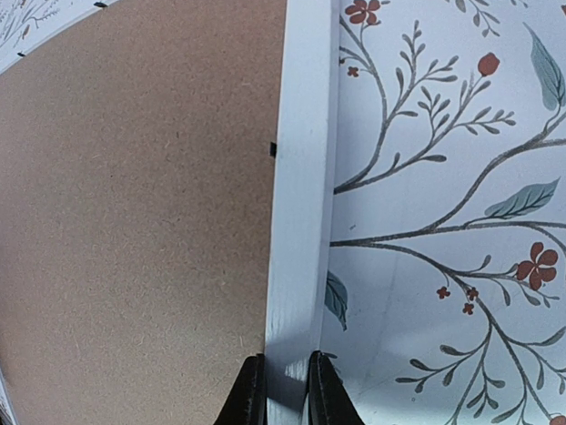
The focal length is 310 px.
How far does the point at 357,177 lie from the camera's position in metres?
0.096

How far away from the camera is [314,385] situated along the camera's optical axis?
2.91 inches

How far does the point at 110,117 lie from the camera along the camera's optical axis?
0.408ft

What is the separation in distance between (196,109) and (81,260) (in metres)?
0.096

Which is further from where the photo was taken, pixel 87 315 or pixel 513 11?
pixel 87 315

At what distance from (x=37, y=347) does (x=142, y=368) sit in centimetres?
11.2

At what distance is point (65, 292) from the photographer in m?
0.139

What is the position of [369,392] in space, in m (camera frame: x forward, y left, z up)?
(0.096, -0.031, -0.065)

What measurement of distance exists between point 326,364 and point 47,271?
0.534 feet

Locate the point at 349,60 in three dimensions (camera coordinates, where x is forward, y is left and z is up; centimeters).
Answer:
(9.6, -2.3, 5.2)

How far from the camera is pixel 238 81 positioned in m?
0.106

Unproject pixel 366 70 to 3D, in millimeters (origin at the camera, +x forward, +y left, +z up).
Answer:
(94, -28, 47)

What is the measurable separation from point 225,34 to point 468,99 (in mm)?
92

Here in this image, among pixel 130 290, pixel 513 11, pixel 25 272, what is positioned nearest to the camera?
pixel 513 11

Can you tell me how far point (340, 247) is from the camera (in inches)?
3.89

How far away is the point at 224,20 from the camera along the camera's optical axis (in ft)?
0.350

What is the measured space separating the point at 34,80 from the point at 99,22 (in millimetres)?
73

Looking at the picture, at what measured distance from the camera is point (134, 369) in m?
0.125

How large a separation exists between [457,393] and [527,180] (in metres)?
0.076

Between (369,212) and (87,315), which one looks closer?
(369,212)

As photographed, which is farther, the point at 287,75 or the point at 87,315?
the point at 87,315

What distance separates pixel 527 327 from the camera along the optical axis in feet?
0.253

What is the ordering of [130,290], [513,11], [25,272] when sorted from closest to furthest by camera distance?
[513,11]
[130,290]
[25,272]
